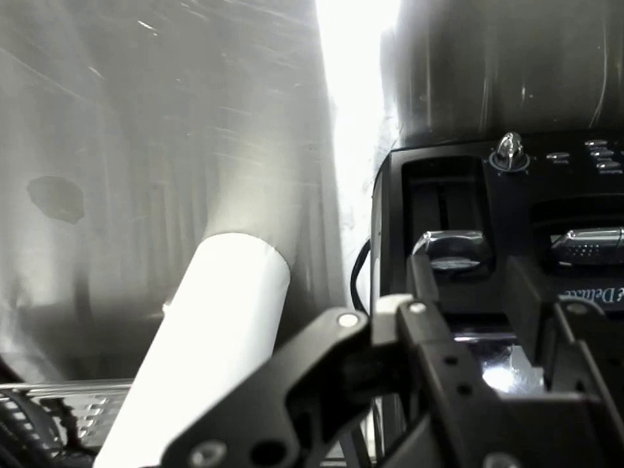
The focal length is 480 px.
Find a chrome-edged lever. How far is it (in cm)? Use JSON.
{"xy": [459, 251], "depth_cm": 27.9}
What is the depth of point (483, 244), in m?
0.28
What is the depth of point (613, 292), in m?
0.27
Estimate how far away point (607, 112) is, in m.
0.34
